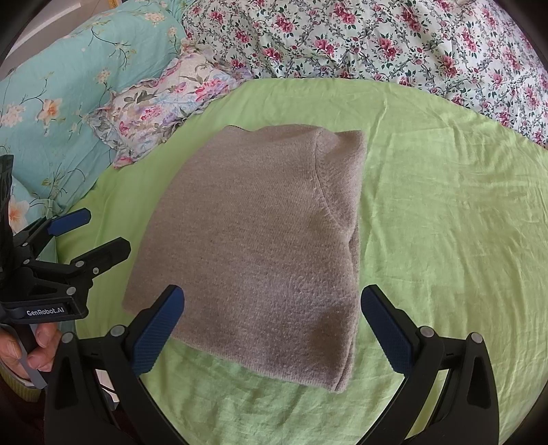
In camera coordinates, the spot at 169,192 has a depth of 22.5 cm.
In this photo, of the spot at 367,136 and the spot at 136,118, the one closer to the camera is the spot at 367,136.
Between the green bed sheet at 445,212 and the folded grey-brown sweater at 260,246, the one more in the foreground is the folded grey-brown sweater.
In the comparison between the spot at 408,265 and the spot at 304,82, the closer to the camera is the spot at 408,265.
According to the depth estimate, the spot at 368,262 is 18.8 cm from the camera.
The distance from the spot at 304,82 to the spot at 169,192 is 41.0 cm.
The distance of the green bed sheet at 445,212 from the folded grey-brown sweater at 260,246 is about 22.9 cm.
